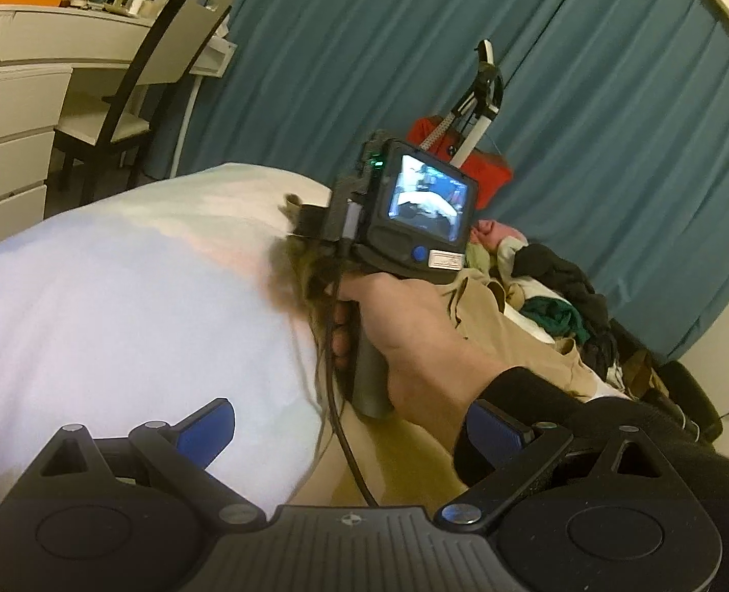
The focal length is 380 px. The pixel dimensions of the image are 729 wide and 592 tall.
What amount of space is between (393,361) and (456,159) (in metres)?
0.889

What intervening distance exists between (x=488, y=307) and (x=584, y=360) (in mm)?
1000

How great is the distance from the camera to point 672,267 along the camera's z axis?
1.441 metres

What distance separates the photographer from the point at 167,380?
0.611 ft

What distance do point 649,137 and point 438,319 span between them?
173.8 centimetres

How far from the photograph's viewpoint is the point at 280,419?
0.214m

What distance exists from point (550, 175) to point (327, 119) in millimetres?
960

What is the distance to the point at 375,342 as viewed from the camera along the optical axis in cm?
23.8

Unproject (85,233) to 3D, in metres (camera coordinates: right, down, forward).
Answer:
(-0.204, -0.049, 0.223)

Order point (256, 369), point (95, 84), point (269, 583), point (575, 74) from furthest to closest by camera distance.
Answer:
point (575, 74) > point (95, 84) > point (256, 369) > point (269, 583)

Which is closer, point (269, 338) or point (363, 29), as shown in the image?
point (269, 338)

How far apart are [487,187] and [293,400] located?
3.658 feet

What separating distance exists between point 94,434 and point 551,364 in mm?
496

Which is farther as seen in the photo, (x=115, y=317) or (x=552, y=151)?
(x=552, y=151)

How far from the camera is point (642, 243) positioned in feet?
4.709

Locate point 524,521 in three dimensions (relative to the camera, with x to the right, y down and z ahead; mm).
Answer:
(28, 39, 53)

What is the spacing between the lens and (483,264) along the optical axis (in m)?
1.318

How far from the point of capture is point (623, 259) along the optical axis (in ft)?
4.891

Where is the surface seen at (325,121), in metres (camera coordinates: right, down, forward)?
(-0.158, -0.726, 1.461)

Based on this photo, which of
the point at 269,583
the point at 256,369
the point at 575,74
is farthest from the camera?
the point at 575,74

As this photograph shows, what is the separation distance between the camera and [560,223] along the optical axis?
1496 millimetres

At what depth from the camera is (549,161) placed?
1.392 meters

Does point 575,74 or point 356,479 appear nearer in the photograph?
point 356,479
